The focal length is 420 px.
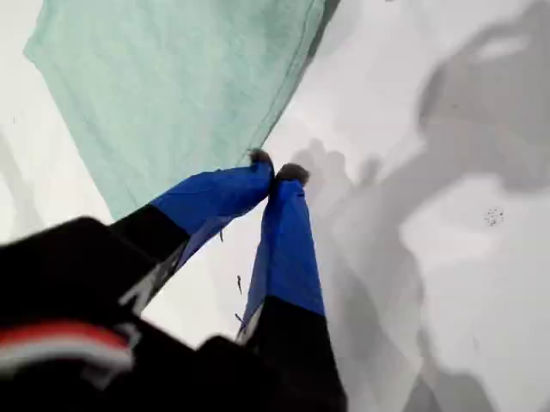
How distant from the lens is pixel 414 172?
0.164 m

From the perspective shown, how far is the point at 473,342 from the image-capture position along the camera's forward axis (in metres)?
0.157

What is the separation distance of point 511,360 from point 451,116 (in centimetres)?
9.0

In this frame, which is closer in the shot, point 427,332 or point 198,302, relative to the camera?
point 427,332

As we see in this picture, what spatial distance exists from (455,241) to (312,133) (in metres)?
0.074

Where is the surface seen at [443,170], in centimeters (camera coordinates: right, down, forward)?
(6.4, -1.3, 15.9)

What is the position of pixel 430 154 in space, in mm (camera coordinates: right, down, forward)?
(60, -20, 161)

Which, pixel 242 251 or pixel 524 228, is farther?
pixel 242 251

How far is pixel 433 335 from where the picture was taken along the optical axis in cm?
16.5

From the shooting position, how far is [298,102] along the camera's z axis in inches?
7.43

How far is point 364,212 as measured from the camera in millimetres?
176

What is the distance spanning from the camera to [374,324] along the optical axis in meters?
0.178

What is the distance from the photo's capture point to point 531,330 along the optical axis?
14.7cm

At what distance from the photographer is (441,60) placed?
0.514ft

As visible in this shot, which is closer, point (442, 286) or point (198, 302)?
point (442, 286)

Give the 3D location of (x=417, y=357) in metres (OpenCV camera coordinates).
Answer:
(0.058, 0.060, 0.169)

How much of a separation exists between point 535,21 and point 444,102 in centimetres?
3.6

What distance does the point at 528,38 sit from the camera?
0.459 feet

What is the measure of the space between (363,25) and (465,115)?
0.054 meters

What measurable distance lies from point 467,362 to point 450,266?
0.119 feet

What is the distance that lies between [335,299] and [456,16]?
12.0 centimetres
